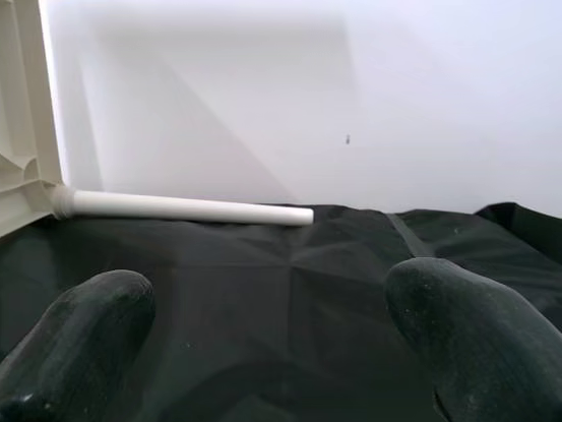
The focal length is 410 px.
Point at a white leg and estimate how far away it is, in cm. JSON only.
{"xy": [70, 202], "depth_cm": 61.1}
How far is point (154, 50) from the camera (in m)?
0.62
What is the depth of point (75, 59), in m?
0.64
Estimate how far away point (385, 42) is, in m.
0.57
